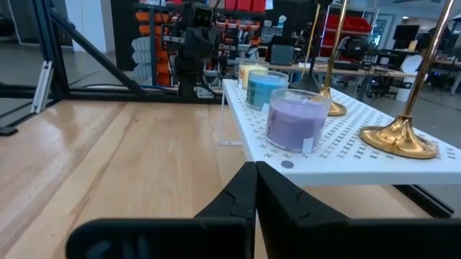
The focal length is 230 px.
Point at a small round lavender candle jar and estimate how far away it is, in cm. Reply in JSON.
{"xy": [298, 107], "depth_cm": 18.8}
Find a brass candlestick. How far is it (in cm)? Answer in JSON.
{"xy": [394, 139], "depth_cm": 21.7}
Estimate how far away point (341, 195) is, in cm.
39.1
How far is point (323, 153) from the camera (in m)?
0.201
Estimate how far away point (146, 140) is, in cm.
49.0
